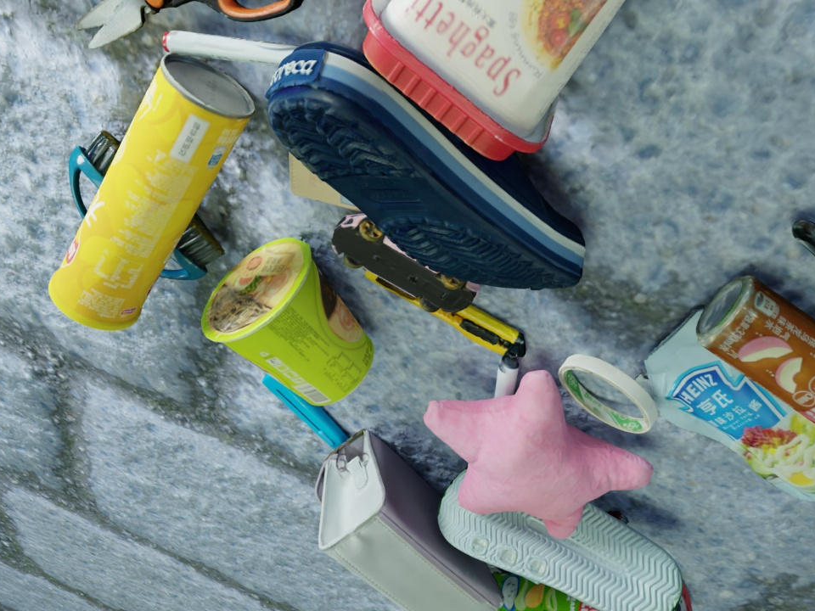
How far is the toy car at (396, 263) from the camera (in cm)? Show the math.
Edges: (336, 226), (467, 307)
Real size across the line of sight: about 12.0 cm
Size in pixels = sqrt((467 - 336)^2 + (307 - 226)^2) = 154 px
Focal length: about 780 px
Depth = focal length * real size / size in pixels = 780 * 12.0 / 154 = 60.8 cm
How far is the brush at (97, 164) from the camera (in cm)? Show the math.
Edges: (72, 150), (205, 274)
Real size across the line of sight: about 15.3 cm
Size in pixels = sqrt((205 - 72)^2 + (274 - 150)^2) = 182 px
Depth = focal length * real size / size in pixels = 780 * 15.3 / 182 = 65.6 cm
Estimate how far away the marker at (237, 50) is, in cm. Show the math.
Edges: (161, 40), (286, 56)
Real size across the line of sight: about 8.4 cm
Size in pixels = sqrt((286 - 161)^2 + (56 - 40)^2) = 126 px
Depth = focal length * real size / size in pixels = 780 * 8.4 / 126 = 52.0 cm
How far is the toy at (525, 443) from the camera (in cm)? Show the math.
Edges: (429, 401), (573, 531)
Real size across the line of sight: about 17.2 cm
Size in pixels = sqrt((573 - 429)^2 + (531 - 401)^2) = 194 px
Depth = focal length * real size / size in pixels = 780 * 17.2 / 194 = 69.2 cm
